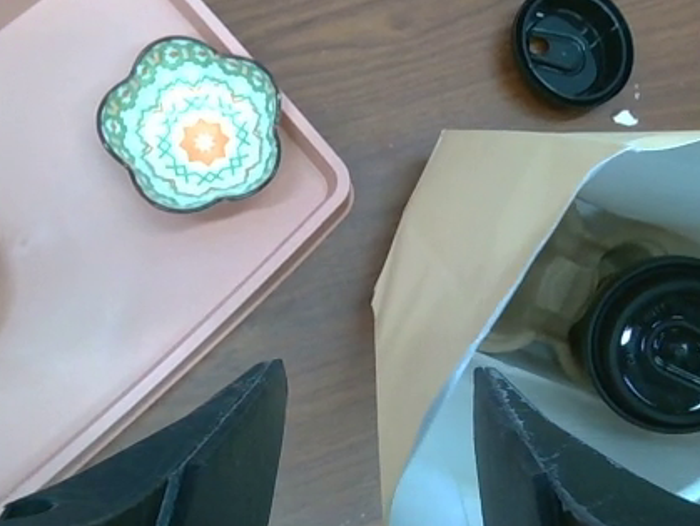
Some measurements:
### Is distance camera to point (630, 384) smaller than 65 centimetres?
Yes

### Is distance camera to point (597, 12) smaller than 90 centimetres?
Yes

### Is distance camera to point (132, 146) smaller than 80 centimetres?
Yes

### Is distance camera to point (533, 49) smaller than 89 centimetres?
Yes

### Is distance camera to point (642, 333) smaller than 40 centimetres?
Yes

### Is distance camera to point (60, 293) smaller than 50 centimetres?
Yes

